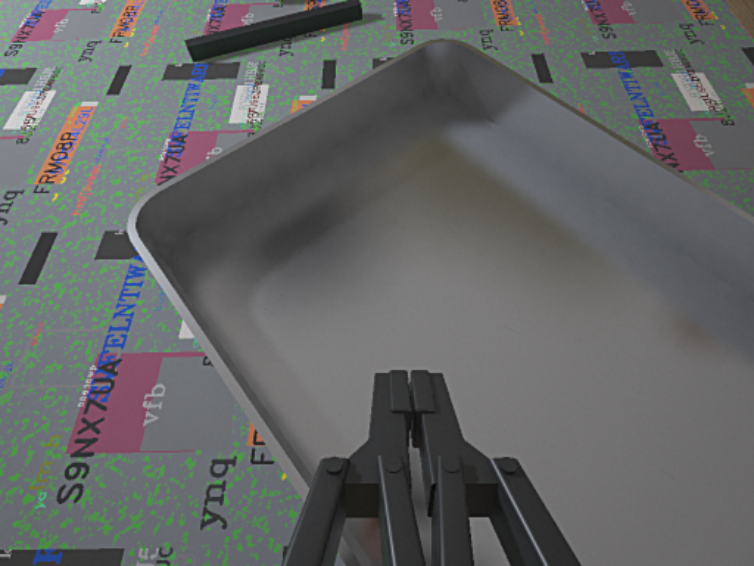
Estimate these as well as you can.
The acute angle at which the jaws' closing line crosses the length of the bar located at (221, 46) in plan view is 22°.
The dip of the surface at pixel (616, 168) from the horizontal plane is 90°.
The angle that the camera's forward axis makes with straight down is 29°.
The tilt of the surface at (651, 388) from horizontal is 0°.
